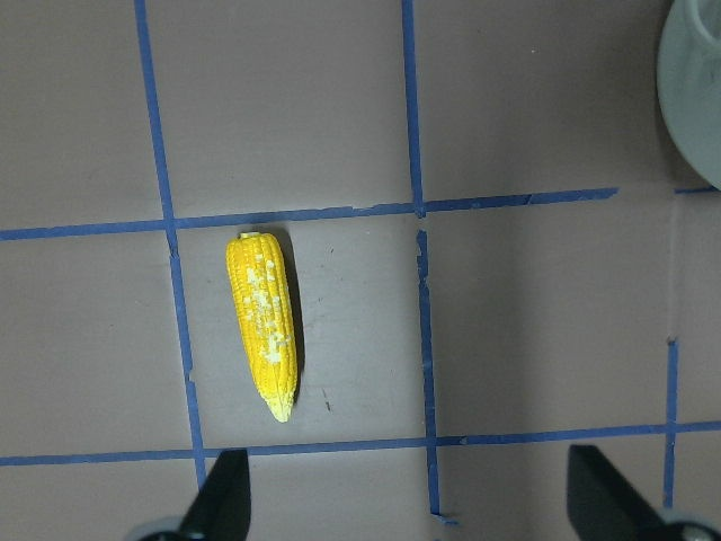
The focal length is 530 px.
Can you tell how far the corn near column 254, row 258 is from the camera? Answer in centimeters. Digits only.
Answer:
45.7
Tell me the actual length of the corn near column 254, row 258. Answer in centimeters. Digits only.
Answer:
18.1
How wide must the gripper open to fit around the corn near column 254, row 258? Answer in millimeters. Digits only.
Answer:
46
